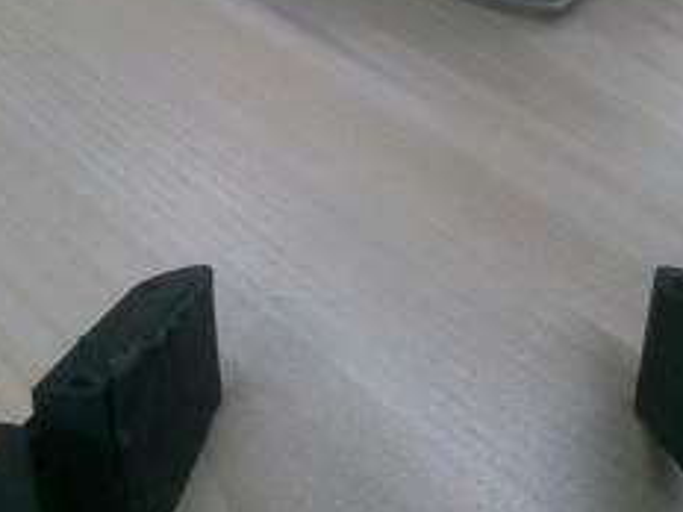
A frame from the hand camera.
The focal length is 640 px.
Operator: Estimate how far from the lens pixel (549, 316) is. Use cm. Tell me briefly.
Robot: Pixel (549, 316) is at a depth of 11.1 centimetres.
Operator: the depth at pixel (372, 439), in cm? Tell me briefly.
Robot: The camera sees pixel (372, 439) at a depth of 10.1 centimetres.
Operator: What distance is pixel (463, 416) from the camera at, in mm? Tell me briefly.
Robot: The depth of pixel (463, 416) is 103 millimetres.
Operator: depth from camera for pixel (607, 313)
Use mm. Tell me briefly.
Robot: The z-distance from the camera to pixel (607, 313) is 111 millimetres.
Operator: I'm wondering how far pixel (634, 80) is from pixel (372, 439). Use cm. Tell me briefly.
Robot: The segment joining pixel (372, 439) and pixel (634, 80) has a length of 9.8 centimetres.
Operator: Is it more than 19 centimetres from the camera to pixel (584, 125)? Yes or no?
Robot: No.
